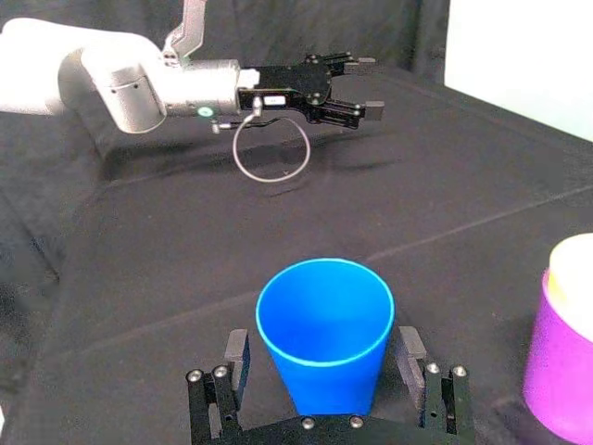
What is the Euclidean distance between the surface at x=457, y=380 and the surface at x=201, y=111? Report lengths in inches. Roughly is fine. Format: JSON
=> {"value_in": 13}
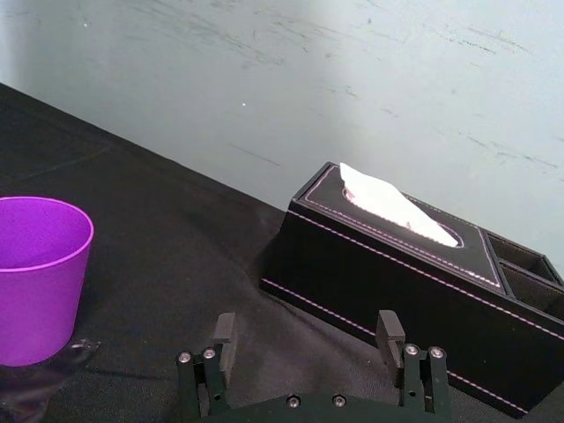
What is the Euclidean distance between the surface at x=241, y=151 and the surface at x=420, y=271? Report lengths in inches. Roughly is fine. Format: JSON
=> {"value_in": 21}
